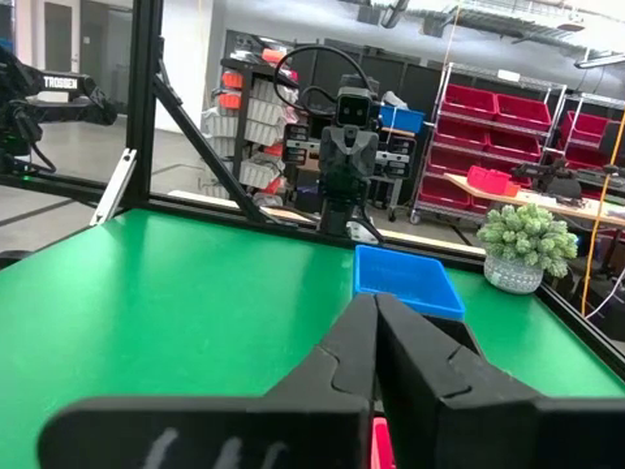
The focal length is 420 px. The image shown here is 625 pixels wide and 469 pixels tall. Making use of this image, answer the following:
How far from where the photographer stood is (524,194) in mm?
2570

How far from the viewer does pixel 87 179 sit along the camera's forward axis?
0.823 meters

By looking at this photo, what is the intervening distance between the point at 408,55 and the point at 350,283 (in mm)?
4706

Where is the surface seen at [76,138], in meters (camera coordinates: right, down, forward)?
(-2.417, -0.981, 4.415)

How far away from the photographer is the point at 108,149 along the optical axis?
4.249 meters

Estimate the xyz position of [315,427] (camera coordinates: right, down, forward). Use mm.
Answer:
(0, 16, 35)

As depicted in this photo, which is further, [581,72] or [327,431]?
[581,72]

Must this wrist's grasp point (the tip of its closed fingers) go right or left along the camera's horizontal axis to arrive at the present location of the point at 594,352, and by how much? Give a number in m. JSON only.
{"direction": "right", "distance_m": 0.357}

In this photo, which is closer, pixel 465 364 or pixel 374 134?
pixel 465 364

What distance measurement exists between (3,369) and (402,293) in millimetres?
435

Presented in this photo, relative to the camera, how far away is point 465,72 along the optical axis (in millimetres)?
4205

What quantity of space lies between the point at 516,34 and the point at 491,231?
491.2cm

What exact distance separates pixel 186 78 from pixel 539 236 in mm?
4800

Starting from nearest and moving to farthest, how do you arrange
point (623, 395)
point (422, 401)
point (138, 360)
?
point (422, 401)
point (138, 360)
point (623, 395)

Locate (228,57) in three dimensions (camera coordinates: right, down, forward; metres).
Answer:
(-0.484, -1.023, 2.471)

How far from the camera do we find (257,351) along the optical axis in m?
0.415

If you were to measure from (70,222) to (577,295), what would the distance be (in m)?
3.595

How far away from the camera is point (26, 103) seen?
0.745 meters

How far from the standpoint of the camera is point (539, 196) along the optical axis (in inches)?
106.89

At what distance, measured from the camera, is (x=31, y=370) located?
0.338m

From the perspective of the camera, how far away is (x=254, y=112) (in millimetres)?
2623

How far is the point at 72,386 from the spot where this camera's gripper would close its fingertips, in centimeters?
31.2

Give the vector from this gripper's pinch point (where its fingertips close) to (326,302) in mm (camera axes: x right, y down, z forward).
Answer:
(3, 69, 437)

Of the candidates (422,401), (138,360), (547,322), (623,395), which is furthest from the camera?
(547,322)

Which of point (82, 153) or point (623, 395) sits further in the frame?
point (82, 153)

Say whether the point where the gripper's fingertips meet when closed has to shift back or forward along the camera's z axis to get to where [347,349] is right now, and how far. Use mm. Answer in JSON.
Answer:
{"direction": "back", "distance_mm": 37}

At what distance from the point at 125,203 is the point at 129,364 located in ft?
1.494
